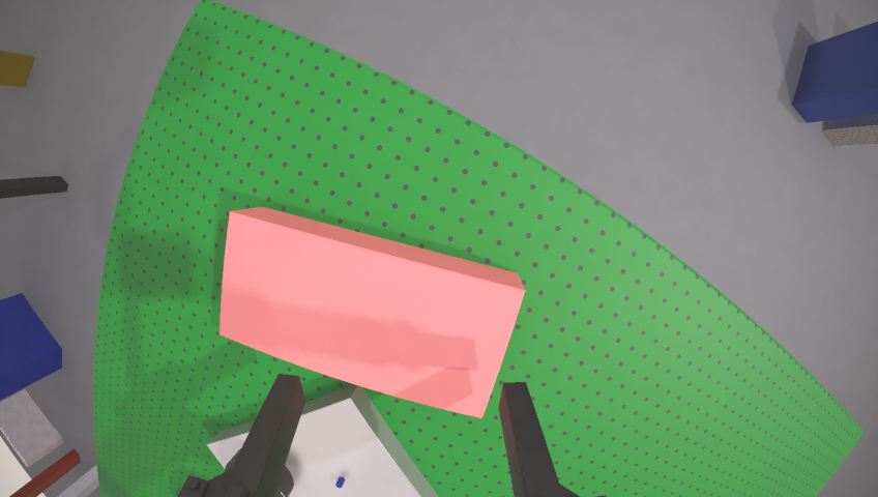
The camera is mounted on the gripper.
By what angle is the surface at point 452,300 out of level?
0°.

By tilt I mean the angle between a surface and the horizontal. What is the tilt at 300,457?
0°.

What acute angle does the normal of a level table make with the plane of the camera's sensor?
79°.

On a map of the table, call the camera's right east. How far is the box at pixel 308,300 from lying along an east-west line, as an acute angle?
14°.

